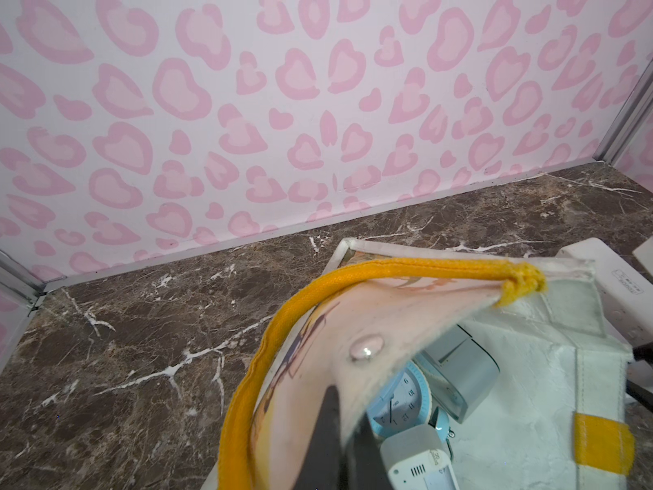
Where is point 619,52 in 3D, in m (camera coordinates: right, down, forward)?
(0.505, -0.310, 0.438)

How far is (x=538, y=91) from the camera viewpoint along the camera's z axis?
18.25 inches

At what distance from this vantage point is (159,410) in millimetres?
358

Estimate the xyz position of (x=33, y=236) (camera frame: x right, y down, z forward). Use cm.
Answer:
(-49.3, -1.4, 49.1)

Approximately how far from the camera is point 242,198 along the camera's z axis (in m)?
0.51

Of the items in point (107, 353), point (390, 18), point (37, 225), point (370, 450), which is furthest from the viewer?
point (37, 225)

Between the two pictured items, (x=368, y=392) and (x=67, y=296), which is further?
(x=67, y=296)

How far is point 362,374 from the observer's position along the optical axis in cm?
8.5

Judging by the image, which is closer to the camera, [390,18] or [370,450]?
[370,450]

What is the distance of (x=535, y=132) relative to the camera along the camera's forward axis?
519 mm

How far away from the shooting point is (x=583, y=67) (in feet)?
1.47

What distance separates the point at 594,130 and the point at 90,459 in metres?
0.97

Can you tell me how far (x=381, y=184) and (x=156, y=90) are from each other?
383 mm

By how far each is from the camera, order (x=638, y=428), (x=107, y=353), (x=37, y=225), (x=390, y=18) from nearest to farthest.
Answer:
1. (x=638, y=428)
2. (x=390, y=18)
3. (x=107, y=353)
4. (x=37, y=225)

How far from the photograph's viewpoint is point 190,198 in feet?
1.61

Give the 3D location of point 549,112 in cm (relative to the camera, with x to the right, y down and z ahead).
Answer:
(42.3, -23.6, 49.2)

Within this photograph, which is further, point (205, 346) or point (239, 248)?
point (239, 248)

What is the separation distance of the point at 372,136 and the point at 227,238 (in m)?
0.33

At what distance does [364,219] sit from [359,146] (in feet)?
0.41

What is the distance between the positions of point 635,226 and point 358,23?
0.54 m

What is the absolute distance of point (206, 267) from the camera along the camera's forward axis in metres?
0.50

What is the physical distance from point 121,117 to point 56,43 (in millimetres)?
86

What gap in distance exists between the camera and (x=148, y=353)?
0.41 metres
